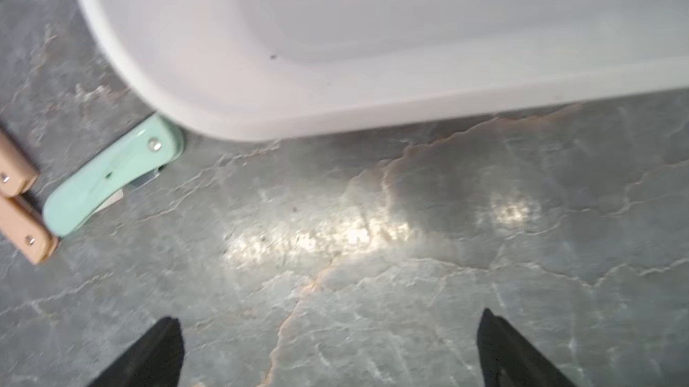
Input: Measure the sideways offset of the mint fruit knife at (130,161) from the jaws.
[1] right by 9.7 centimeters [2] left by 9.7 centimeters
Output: [2] left by 9.7 centimeters
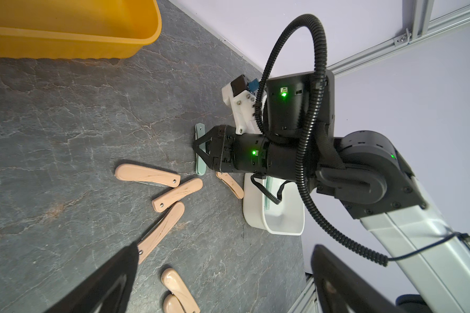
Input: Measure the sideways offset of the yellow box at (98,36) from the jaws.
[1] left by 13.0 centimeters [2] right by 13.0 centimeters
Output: [1] left by 13.0 centimeters
